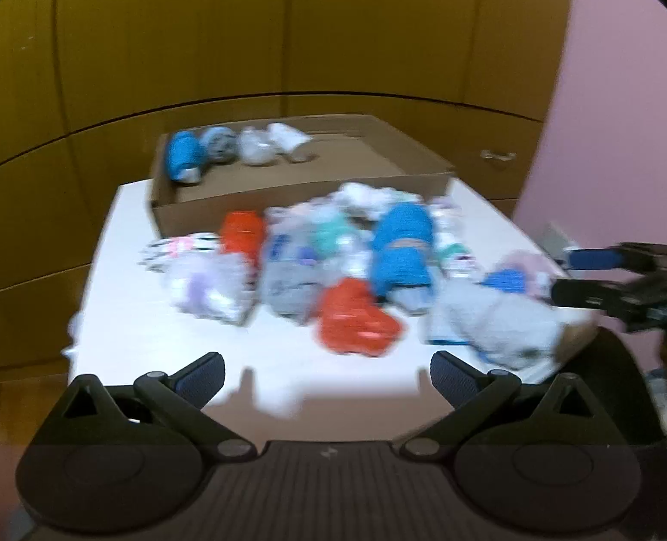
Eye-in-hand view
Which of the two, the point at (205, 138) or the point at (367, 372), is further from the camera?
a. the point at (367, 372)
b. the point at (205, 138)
b
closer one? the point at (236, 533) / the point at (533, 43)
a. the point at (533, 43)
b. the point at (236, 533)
b
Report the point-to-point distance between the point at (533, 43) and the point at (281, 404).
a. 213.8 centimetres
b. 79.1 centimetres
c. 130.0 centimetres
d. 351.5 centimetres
b
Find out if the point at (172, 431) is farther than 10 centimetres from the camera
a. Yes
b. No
b
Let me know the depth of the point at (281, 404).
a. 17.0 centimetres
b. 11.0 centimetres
a
